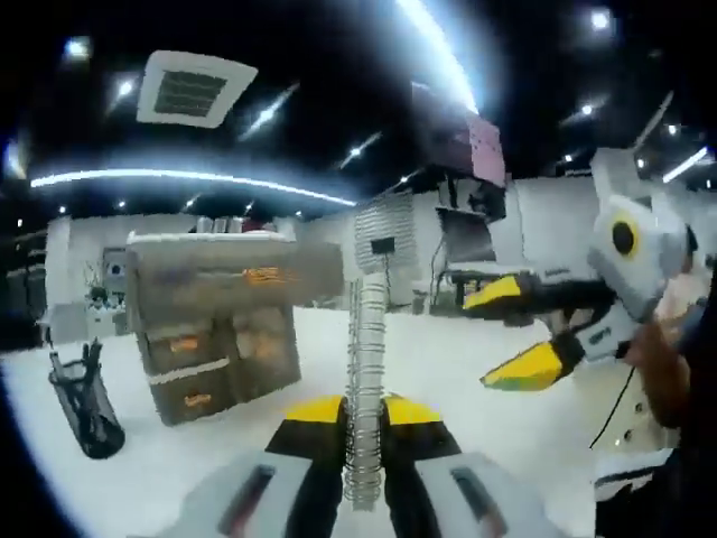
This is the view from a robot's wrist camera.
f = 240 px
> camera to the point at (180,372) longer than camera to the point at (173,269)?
Yes.
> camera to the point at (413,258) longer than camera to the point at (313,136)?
Yes.
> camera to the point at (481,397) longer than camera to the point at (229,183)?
No.
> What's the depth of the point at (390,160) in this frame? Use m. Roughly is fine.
3.7 meters.
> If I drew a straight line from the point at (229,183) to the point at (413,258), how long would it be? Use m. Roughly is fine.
4.1 meters.
